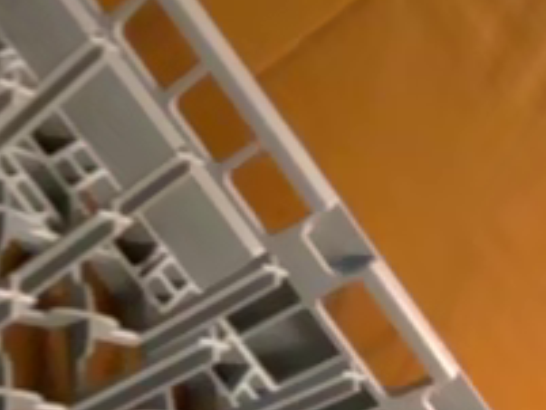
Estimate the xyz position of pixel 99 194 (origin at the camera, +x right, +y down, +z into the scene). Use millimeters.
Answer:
(-79, -4, 405)

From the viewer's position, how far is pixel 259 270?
14.96 inches

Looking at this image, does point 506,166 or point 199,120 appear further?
point 506,166

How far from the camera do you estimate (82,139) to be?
1.324 feet

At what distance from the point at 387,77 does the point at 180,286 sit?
0.608 ft

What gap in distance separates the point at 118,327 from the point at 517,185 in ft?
0.85

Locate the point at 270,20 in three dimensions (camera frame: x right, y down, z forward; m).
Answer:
(-0.001, -0.107, 0.522)

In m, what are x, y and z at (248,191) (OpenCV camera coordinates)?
(-0.011, -0.006, 0.394)

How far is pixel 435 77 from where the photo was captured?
503 mm

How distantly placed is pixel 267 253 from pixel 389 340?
71 millimetres

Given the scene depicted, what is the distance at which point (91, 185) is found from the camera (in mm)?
401

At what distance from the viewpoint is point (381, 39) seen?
50.5cm

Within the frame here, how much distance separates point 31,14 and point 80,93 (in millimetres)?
39

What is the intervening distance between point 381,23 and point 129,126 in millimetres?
177

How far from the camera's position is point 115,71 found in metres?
0.39

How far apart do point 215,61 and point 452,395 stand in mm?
183

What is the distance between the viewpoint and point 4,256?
0.35m

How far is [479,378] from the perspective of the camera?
0.59 meters

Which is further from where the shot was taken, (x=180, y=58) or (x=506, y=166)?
(x=506, y=166)

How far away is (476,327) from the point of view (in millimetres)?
568
